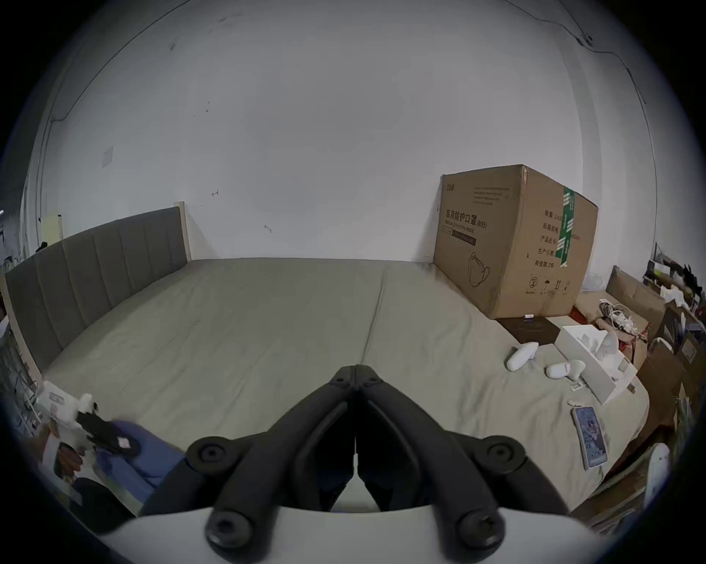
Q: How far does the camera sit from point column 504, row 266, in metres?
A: 0.536m
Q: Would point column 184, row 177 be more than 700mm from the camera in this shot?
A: yes
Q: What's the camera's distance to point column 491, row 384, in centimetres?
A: 34.1cm
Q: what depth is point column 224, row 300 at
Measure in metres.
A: 0.628m
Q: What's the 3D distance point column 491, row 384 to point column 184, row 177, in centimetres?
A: 168.5cm
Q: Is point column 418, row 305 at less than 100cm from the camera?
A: yes
